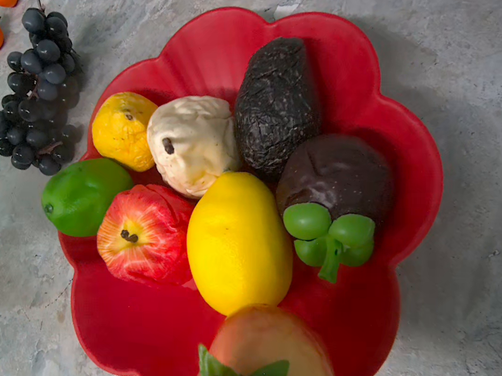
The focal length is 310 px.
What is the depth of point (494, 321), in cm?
17.4
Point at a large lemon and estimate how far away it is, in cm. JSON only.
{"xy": [236, 243], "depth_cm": 17.6}
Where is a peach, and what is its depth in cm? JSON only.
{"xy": [264, 356], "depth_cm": 10.4}
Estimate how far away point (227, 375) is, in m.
0.096
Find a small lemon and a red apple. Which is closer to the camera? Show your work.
Small lemon: pixel (122, 132), depth ≈ 21.8 cm
Red apple: pixel (142, 235), depth ≈ 19.6 cm
Compare the depths: 19.6 < 21.8
Answer: red apple
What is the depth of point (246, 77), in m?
0.201
